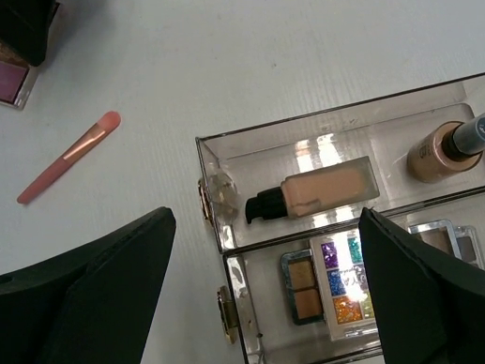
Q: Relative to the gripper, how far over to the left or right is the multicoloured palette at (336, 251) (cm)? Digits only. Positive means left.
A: -4.5
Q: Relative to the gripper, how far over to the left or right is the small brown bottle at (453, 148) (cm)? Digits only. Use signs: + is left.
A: -11.9
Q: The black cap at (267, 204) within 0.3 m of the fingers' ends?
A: yep
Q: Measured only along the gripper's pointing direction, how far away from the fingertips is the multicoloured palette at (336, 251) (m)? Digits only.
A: 0.043
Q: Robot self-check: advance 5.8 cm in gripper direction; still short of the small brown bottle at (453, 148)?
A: yep
